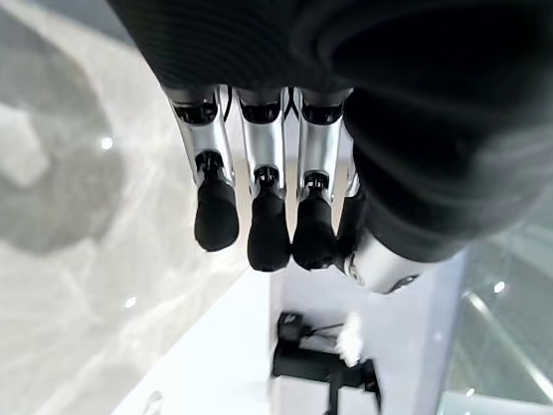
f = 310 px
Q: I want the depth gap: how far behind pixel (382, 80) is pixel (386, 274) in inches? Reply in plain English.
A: Close to 1.7 in.
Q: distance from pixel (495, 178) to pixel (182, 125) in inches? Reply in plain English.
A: approx 4.1 in
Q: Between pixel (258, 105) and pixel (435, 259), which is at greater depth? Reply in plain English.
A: The farther one is pixel (258, 105).
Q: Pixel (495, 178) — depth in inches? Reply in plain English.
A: Close to 2.1 in.
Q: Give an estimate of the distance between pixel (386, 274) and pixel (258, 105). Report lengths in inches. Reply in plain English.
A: They're about 3.1 in apart.
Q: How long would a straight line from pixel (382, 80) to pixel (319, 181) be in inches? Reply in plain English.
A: Around 3.4 in, point to point.
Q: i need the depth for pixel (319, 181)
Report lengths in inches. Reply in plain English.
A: 5.5 in from the camera.
